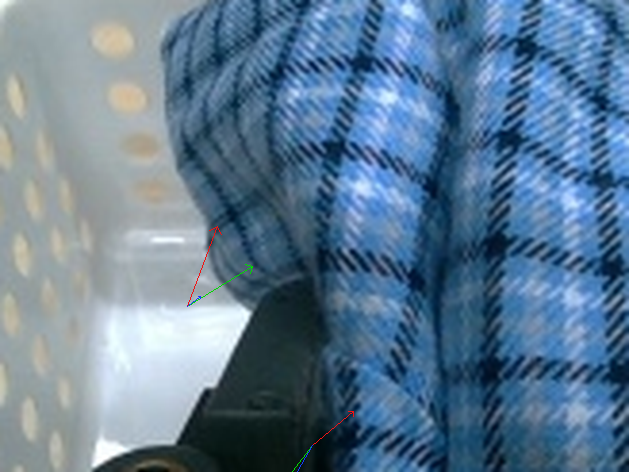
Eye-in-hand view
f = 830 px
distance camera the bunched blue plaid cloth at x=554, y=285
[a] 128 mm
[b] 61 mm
[b]
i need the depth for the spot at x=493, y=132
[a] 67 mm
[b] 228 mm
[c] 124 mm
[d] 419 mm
[a]
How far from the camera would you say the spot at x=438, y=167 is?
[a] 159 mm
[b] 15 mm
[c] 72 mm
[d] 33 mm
[c]
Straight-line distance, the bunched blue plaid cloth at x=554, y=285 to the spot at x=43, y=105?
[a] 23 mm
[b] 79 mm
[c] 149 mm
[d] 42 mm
[c]
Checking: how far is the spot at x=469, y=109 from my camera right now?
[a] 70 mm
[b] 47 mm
[a]
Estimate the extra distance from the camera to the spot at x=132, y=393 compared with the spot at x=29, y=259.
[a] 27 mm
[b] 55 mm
[a]
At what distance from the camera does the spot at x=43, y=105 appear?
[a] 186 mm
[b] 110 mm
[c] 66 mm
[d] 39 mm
[a]
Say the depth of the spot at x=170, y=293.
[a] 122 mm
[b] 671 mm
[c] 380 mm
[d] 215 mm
[d]
